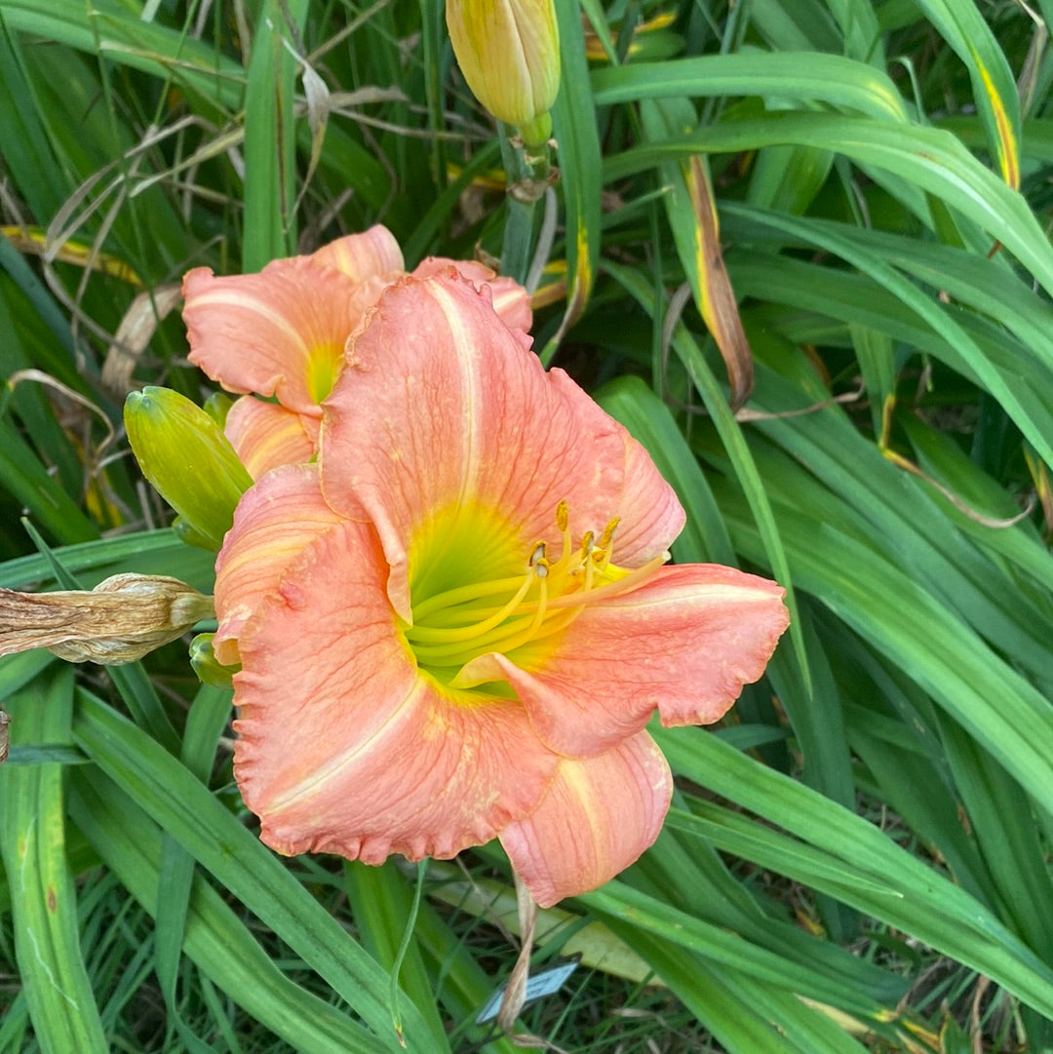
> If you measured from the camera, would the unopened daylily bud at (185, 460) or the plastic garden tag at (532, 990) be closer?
unopened daylily bud
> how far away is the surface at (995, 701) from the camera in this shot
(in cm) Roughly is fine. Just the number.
48
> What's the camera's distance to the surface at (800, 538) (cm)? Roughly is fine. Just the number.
53
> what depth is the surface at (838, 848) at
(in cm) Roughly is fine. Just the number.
46
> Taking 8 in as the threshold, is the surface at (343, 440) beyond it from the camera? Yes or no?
Yes
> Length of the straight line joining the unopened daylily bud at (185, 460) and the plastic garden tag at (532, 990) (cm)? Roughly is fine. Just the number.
20
